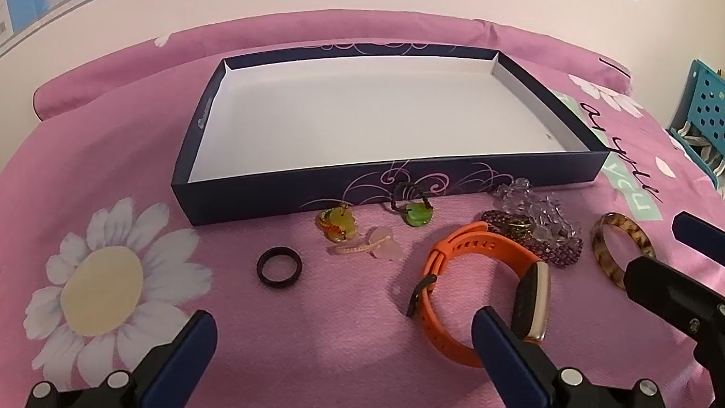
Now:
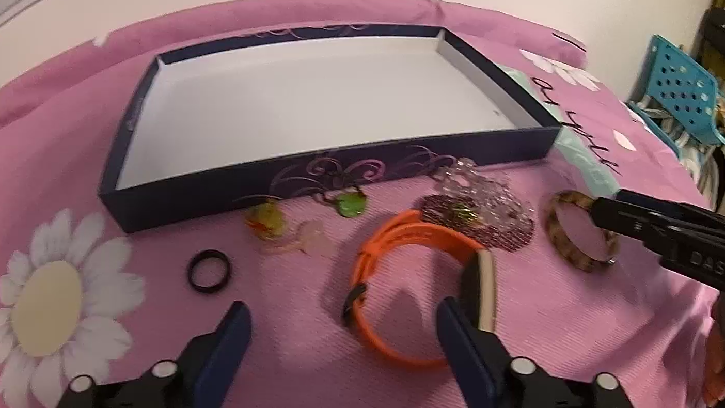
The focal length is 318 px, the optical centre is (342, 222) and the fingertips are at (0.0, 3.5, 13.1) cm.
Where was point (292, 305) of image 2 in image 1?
[360, 304]
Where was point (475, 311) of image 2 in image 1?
[530, 319]
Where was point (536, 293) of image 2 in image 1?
[581, 307]
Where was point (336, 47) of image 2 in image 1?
[399, 65]
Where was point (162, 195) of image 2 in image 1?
[234, 192]
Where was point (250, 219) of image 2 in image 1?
[323, 221]
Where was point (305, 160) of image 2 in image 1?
[378, 169]
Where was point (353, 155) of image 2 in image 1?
[422, 168]
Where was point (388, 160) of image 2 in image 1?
[452, 175]
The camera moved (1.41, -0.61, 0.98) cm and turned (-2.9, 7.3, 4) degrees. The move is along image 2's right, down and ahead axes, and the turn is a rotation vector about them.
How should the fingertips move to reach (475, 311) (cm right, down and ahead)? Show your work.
Same point in image 1: (530, 319)
Lens distortion: too large to triangulate
Depth ≈ 11.3 cm
Right of the camera ≈ 5.2 cm
Down from the camera ≈ 3.5 cm
Offset = (right, down, depth) - fingertips = (5.2, 3.5, 11.3) - (0.0, 3.5, 13.1) = (5.2, 0.0, -1.8) cm
Between the fingers? no
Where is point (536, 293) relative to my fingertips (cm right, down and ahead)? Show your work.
Same point in image 1: (581, 307)
Lens distortion: too large to triangulate
Depth ≈ 13.8 cm
Right of the camera ≈ 9.9 cm
Down from the camera ≈ 3.6 cm
Offset = (right, down, depth) - fingertips = (9.9, 3.6, 13.8) - (0.0, 3.5, 13.1) = (9.9, 0.1, 0.7) cm
Between the fingers? no
